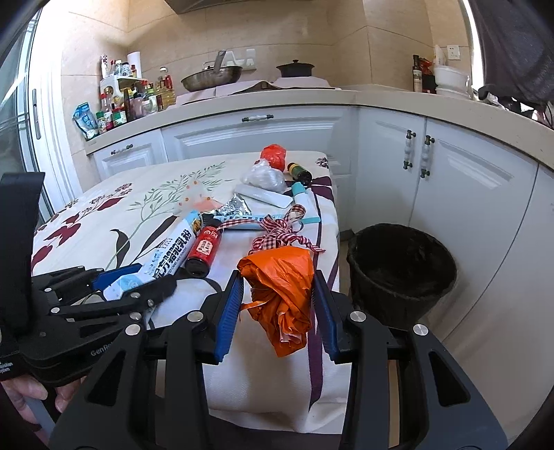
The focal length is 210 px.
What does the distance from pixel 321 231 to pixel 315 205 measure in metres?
0.056

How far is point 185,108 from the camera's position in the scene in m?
0.654

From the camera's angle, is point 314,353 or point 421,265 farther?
point 421,265

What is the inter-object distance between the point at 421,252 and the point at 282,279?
0.534 m

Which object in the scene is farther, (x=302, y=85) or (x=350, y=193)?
(x=350, y=193)

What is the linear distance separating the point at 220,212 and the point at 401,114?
59.6cm

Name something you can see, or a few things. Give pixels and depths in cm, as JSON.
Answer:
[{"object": "orange plastic bag", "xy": [283, 294], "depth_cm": 10.1}, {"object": "small dark bottle", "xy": [300, 173], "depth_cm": 31.6}, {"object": "black bin", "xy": [402, 273], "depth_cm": 52.0}, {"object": "table", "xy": [104, 207], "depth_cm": 34.8}]

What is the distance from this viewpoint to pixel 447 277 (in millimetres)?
361

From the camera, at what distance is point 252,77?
1.071 meters

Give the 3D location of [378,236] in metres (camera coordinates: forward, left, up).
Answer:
(0.517, -0.262, -0.034)

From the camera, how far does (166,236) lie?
9.35 inches

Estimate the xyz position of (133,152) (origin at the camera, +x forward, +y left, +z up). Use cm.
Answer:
(70.1, 59.8, 29.4)

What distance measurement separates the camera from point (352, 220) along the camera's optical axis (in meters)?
1.039

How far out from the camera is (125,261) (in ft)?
0.650

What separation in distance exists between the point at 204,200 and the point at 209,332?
0.210 meters

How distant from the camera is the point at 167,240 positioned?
0.585 ft

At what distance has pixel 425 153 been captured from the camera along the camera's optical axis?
0.429m

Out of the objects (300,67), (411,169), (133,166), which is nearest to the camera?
(411,169)
